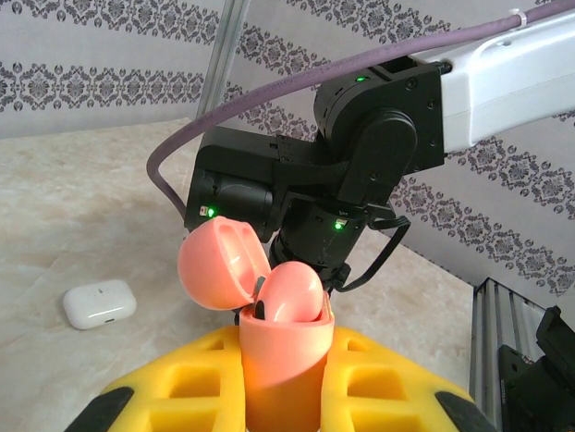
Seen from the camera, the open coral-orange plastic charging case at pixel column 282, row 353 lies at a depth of 0.073 meters.
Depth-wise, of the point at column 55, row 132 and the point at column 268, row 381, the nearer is the point at column 268, row 381.
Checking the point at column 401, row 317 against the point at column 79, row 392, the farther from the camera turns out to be the point at column 401, row 317.
